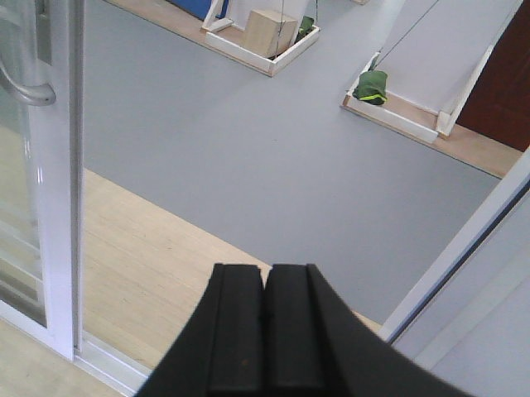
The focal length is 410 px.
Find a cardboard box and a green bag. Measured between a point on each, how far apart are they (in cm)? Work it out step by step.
Cardboard box: pixel (269, 32), depth ≈ 275.1 cm
Green bag: pixel (373, 85), depth ≈ 271.2 cm
Gap across the image ≈ 77.8 cm
Depth gap = 275.1 - 271.2 = 3.9 cm
Distance = √(gap across the image² + depth gap²) = √(77.8² + 3.9²) = 77.9 cm
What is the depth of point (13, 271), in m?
0.942
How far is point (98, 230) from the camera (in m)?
1.397
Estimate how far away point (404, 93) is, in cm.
310.8
